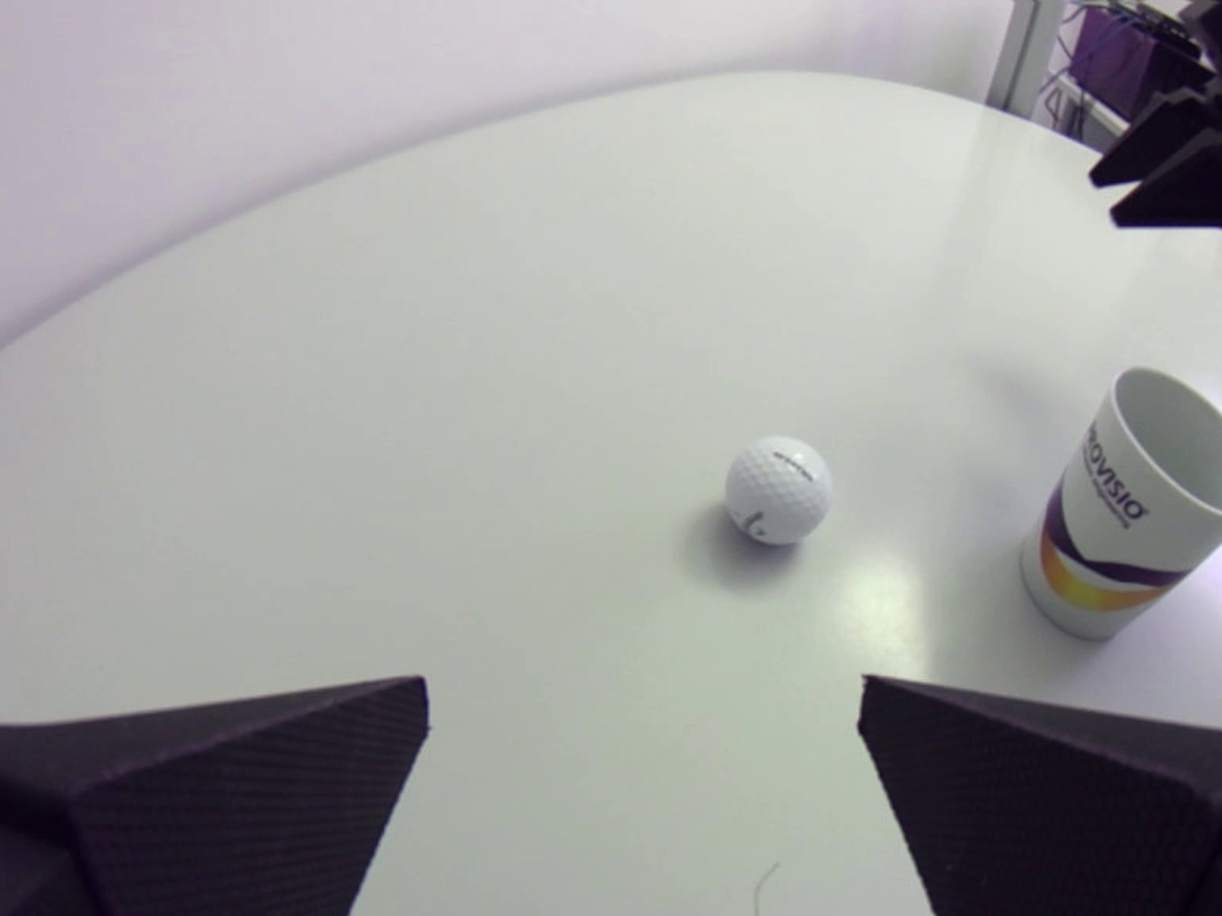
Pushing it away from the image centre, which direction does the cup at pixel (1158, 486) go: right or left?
right

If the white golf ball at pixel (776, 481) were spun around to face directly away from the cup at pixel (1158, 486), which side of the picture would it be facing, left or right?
left

